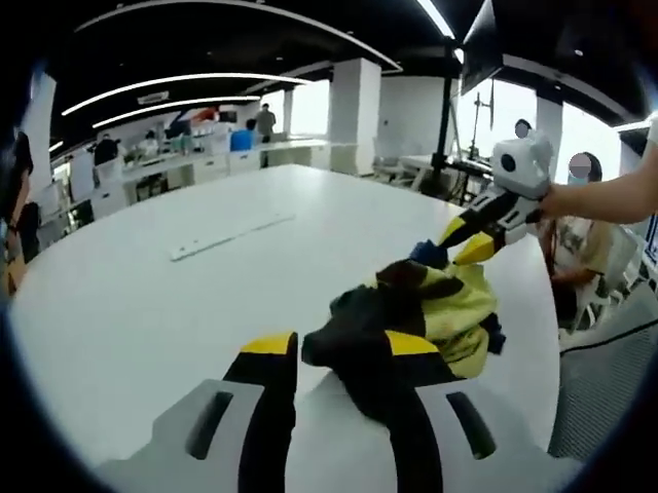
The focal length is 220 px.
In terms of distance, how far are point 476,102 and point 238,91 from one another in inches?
255.38

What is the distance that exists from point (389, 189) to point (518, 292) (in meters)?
0.57

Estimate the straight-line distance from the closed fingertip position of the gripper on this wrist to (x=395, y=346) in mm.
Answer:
43

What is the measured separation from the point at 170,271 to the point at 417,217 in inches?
21.83

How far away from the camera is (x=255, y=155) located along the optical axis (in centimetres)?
222.1

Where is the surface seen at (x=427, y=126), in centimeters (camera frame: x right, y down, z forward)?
(192.4, -247.8, 394.7)

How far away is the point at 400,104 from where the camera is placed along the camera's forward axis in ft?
13.44

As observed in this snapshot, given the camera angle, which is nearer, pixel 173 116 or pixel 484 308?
pixel 484 308

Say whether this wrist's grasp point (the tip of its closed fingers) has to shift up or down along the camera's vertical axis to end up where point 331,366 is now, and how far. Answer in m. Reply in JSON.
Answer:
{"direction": "down", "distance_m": 0.042}

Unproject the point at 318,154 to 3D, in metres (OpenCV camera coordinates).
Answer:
(-0.278, -1.246, 2.935)

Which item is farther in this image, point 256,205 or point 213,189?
point 213,189

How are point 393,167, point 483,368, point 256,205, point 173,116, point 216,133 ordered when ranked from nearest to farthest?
1. point 483,368
2. point 256,205
3. point 216,133
4. point 393,167
5. point 173,116

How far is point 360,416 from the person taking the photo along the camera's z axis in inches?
5.36

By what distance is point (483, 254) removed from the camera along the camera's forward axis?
19.7 centimetres

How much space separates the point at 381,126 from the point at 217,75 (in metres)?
4.10

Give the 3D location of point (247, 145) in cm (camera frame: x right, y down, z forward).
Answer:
(-106.8, -114.2, 224.3)

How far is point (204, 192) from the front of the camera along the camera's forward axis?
66.7cm

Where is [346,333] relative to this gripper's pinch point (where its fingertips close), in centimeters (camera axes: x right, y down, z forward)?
(0.9, 1.5, 2.2)

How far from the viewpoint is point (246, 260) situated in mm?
327

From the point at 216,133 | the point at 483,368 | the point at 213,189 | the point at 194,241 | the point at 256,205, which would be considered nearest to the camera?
the point at 483,368

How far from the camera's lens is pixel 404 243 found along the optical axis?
399 mm

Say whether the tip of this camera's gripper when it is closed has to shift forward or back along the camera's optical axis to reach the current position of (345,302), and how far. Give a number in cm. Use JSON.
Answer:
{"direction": "forward", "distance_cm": 6.4}

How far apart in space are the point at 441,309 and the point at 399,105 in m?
5.22

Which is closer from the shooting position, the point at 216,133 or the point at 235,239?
the point at 235,239

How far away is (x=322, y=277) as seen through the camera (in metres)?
0.30

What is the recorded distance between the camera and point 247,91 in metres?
5.07

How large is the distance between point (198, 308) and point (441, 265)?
29.8 cm
